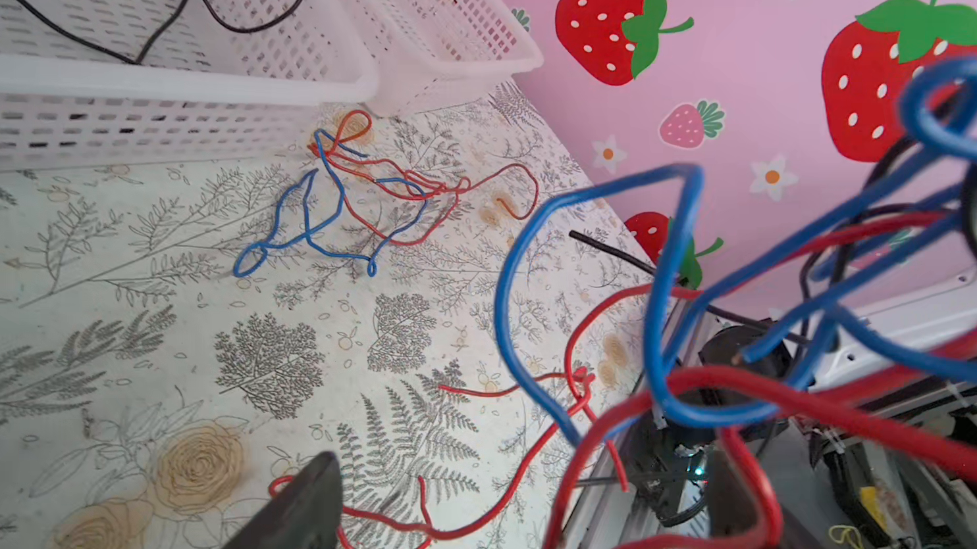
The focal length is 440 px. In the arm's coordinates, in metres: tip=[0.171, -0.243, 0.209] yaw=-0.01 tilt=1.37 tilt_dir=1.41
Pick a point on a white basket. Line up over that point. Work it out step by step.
White basket: at (47, 83)
Spot straight below the gripper: below the picture
Error right in the picture ≈ -0.161 m
Error up in the picture ≈ 0.124 m
Picture right, in the arm's axes = (cos(yaw), sin(yaw)) = (cos(-0.01), sin(-0.01)) = (1.000, -0.010)
Picture up, in the arm's axes = (-sin(yaw), cos(yaw)) = (0.010, 1.000)
Move = error right × picture right + error up × picture up = -0.161 × (1.000, -0.010) + 0.124 × (0.010, 1.000) = (-0.160, 0.126) m
New position = tip + move = (0.171, -0.243) + (-0.160, 0.126) = (0.011, -0.117) m
Length of the move = √((-0.160)² + 0.126²) = 0.204 m
Lined up to begin with (within 0.02 m)? 0.204 ≥ 0.02, so no
